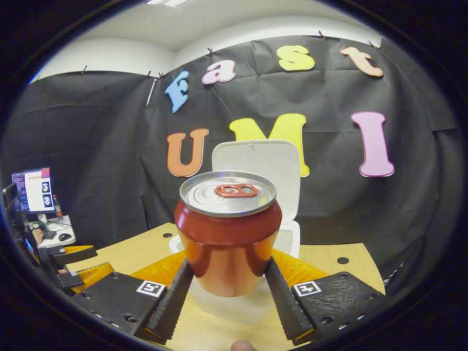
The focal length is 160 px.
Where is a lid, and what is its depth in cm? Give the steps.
Position in the image: (225, 193)
Endpoints: (180, 194), (276, 194)
Span in pixels = 276 - 180 = 96 px
True span: about 5.5 cm
Distance = focal length * true span / span in pixels = 160 * 5.5 / 96 = 9.2 cm
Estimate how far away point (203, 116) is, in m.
0.788
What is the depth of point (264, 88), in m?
0.607
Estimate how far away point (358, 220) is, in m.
0.470
